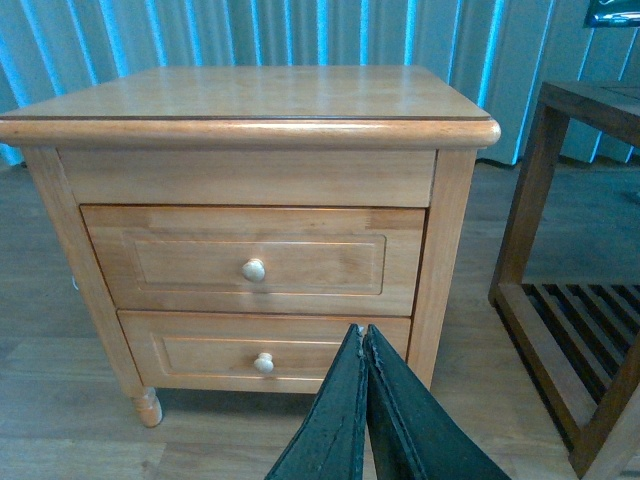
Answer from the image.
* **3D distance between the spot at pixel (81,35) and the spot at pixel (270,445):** 1.454 metres.
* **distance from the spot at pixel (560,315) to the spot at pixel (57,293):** 1.135 metres.
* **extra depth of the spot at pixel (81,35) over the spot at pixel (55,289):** 0.363 metres.
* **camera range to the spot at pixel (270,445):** 0.624 metres.
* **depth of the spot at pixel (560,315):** 0.781 metres.
